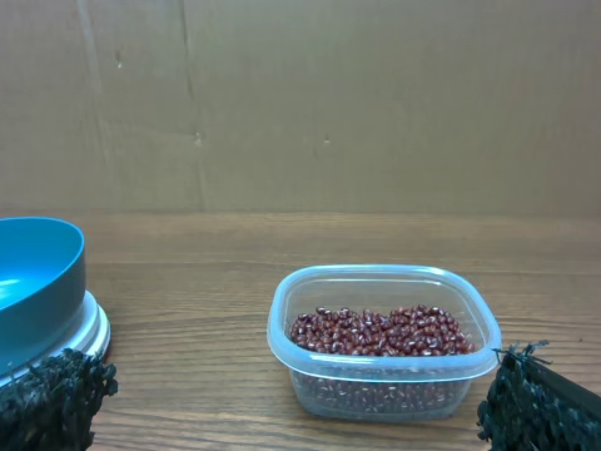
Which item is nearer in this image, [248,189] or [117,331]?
[117,331]

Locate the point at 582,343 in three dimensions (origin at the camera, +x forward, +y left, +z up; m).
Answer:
(0.363, -0.255, -0.107)

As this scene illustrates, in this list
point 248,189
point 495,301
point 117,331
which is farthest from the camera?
point 248,189

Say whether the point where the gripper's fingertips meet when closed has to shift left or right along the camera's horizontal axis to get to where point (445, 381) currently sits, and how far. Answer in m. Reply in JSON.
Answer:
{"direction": "right", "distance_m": 0.089}

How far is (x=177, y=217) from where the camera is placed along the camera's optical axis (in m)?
0.633

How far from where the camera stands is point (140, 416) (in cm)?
30.2

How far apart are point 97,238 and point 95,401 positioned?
53.5cm

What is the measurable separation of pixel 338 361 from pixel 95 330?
8.74 inches

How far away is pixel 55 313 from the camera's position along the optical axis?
0.957 ft

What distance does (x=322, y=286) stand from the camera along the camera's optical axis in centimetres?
34.8

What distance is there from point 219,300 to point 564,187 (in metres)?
0.525

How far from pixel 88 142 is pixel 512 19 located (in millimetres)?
615

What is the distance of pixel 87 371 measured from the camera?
88 mm

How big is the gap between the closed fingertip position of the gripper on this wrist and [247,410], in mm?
239

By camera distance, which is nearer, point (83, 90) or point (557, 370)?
point (557, 370)

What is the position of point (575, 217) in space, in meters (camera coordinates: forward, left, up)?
(0.608, -0.415, 0.012)

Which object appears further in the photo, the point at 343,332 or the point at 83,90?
the point at 83,90

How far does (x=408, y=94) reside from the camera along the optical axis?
0.558 meters

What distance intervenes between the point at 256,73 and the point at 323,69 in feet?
0.305

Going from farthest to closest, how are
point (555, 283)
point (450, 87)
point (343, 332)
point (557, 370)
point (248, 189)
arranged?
point (248, 189) → point (450, 87) → point (555, 283) → point (557, 370) → point (343, 332)

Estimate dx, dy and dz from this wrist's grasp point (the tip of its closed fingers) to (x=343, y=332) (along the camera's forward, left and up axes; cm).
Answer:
(21.7, -3.3, -4.8)

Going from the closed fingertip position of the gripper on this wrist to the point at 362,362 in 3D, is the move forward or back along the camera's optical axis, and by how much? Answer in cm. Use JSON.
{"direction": "forward", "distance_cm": 15.6}

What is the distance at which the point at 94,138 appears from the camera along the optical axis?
0.610 metres

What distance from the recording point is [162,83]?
0.570 m

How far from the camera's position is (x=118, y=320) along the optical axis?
40.5 centimetres

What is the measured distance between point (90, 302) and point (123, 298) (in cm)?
7.4

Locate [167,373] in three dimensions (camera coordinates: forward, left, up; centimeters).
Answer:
(34.0, 11.2, -12.4)
